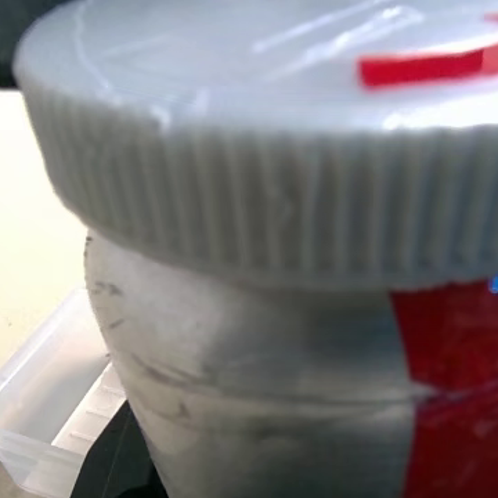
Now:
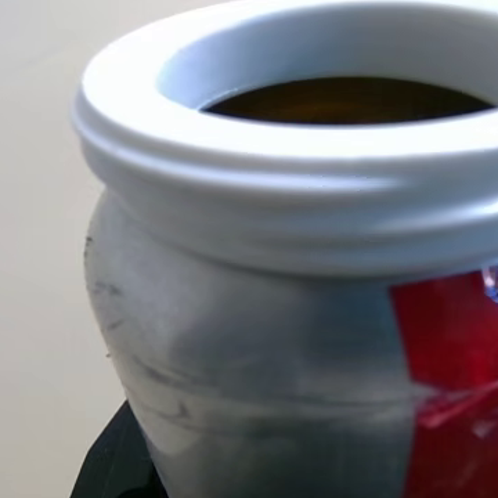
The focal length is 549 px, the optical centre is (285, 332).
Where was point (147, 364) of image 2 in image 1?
on the gripper
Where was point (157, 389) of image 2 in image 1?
on the gripper
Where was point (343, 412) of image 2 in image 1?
moved
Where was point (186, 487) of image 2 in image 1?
on the gripper
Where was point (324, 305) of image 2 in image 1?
moved
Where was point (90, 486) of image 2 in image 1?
on the gripper
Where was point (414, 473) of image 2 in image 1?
on the gripper
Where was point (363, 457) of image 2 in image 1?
on the gripper
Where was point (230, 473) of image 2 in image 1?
on the gripper
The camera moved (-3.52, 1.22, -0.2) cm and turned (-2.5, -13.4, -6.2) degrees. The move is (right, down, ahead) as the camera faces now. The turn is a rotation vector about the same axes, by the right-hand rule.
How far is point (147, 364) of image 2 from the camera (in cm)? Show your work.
Match in image 1: it moves with the camera, so can't triangulate
Estimated depth ~ 6.2 cm
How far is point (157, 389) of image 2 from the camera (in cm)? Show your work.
Match in image 1: it moves with the camera, so can't triangulate
Estimated depth ~ 6.3 cm
